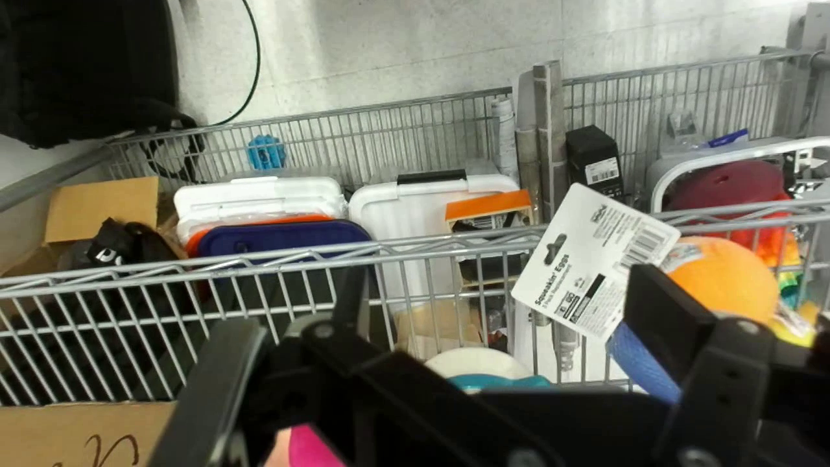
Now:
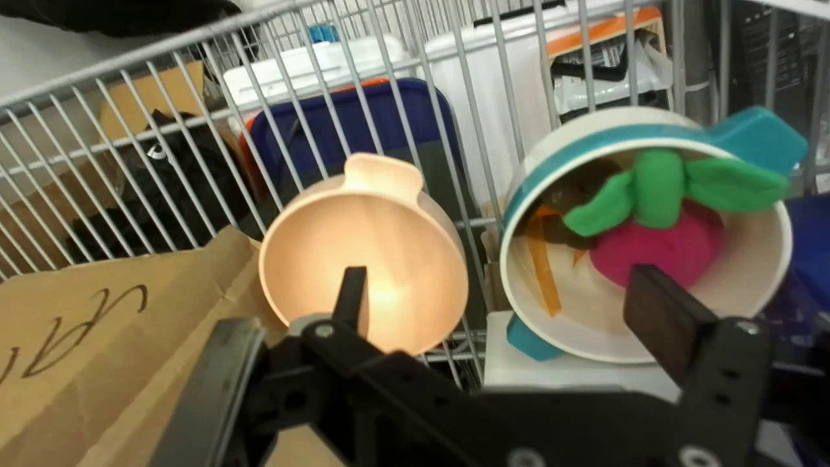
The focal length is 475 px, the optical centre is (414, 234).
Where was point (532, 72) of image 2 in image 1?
[439, 228]
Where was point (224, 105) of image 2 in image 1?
[174, 215]
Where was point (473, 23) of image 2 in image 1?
[396, 181]
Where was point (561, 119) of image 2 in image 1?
[459, 265]
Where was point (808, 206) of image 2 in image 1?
hidden
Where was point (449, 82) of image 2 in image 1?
[375, 225]
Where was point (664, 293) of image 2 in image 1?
on the gripper
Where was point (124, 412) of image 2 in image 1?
out of view
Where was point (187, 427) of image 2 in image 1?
on the gripper
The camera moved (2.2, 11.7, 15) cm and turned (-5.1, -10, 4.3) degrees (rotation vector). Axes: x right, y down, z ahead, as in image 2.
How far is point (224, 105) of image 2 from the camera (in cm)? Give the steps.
Same point in image 1: (174, 215)
Lens distortion: small
Corrected for the turn = (174, 215) rotated by (5.1, 10, -4.3) degrees = (267, 189)
Disparity in y = 189 - 105 = 84 px
Pixels from centre = 189 - 234 = -45 px
Depth = (focal length * move down - pixels from centre * move ahead) / disparity = (475 * 11.7 - (-45) * 15) / 84 = (5557.5 - (-675)) / 84 = 6232.5 / 84 = 74.2 cm
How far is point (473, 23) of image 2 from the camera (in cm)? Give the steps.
Same point in image 1: (396, 181)
Lens distortion: small
Corrected for the turn = (396, 181) rotated by (5.1, 10, -4.3) degrees = (474, 135)
Disparity in y = 135 - 23 = 112 px
Pixels from centre = 135 - 234 = -99 px
Depth = (focal length * move down - pixels from centre * move ahead) / disparity = (475 * 11.7 - (-99) * 15) / 112 = (5557.5 - (-1485)) / 112 = 7042.5 / 112 = 62.9 cm
